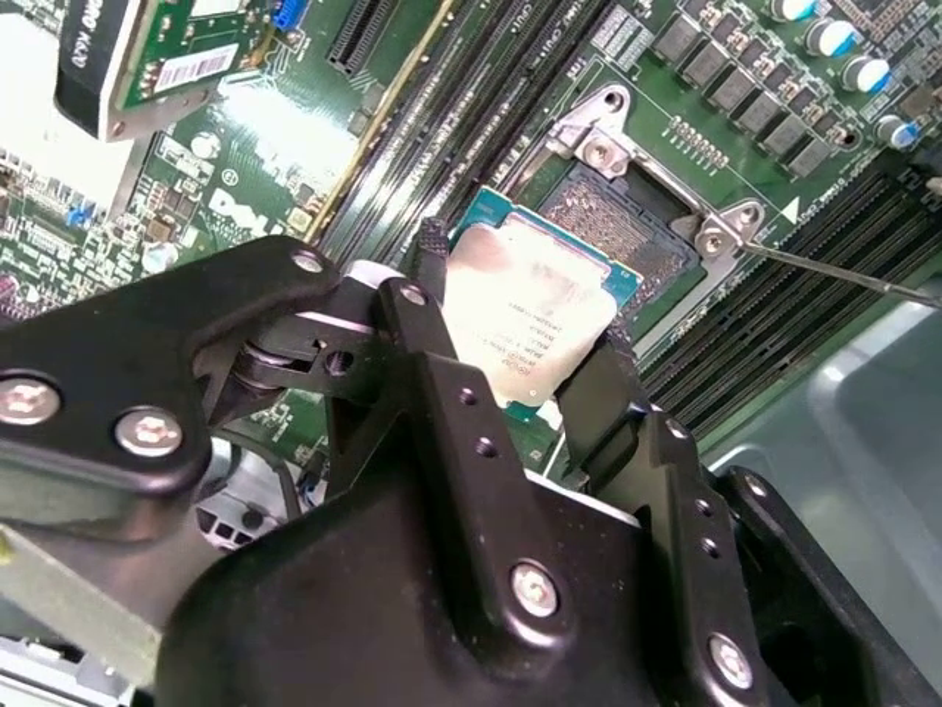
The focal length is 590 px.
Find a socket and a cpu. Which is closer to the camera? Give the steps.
Socket: pixel (641, 237), depth: about 18.4 cm
Cpu: pixel (533, 323), depth: about 14.4 cm
Compare the depths: 14.4 < 18.4
Closer: cpu
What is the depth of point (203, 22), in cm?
11.6
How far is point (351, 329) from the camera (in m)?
0.103
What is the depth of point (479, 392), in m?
0.088
